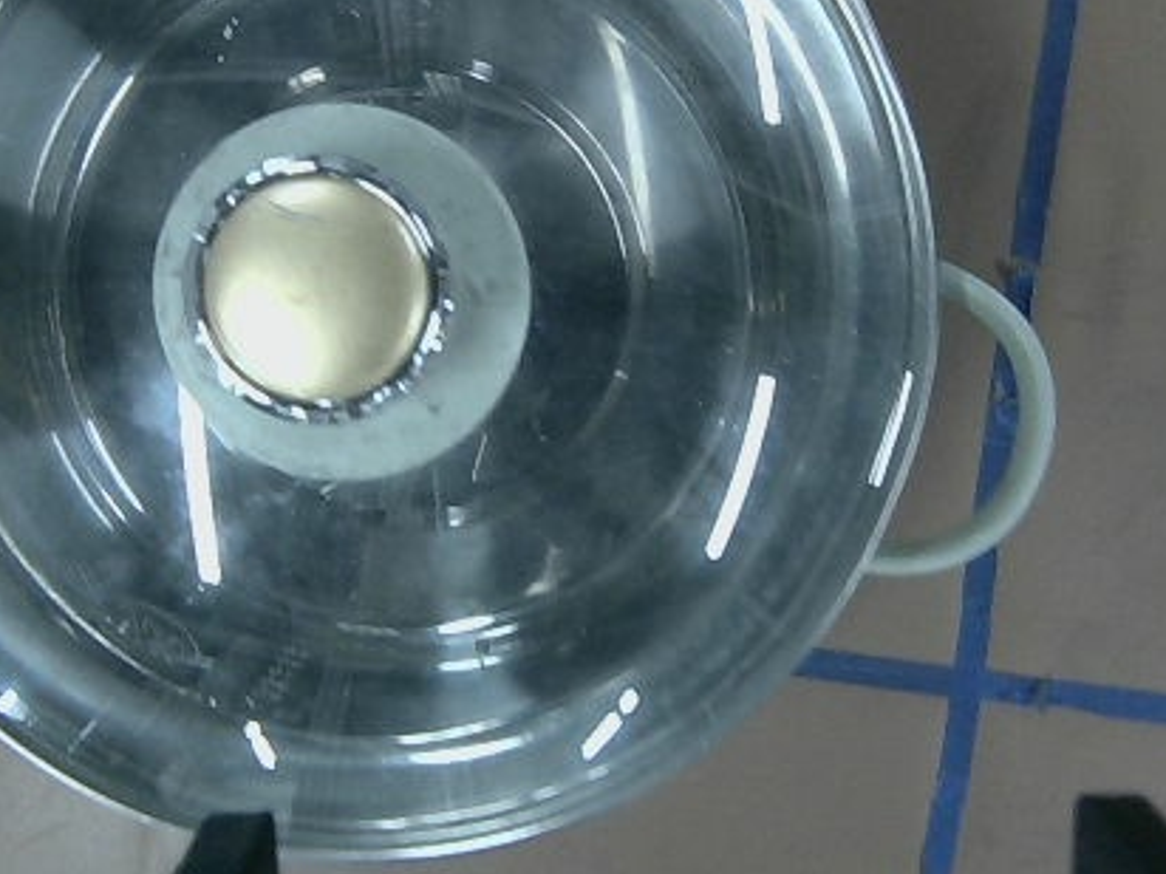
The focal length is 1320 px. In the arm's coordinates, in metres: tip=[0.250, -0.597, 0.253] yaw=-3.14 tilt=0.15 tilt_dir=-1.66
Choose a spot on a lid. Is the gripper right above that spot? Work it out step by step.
Lid: at (358, 255)
Spot straight below the gripper: (600, 567)
Offset right in the image ≈ -0.044 m
Offset up in the image ≈ 0.077 m
Image right, in the arm's axes = (cos(yaw), sin(yaw)) = (cos(-3.14), sin(-3.14)) = (-1.000, -0.002)
Image up, in the arm's axes = (-sin(yaw), cos(yaw)) = (0.002, -1.000)
Move = offset right × image right + offset up × image up = -0.044 × (-1.000, -0.002) + 0.077 × (0.002, -1.000) = (0.044, -0.077) m
New position = tip + move = (0.250, -0.597) + (0.044, -0.077) = (0.294, -0.674) m
Distance to move = √(0.044² + (-0.077)²) = 0.089 m
Lined up (within 0.02 m)? 0.089 ≥ 0.02, so no
